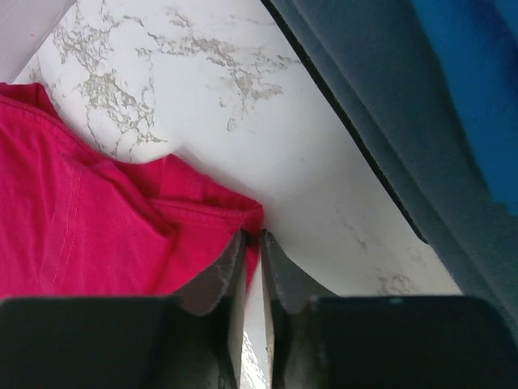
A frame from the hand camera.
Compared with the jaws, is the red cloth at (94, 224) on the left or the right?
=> Left.
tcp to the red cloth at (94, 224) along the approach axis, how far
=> 2.8 cm.
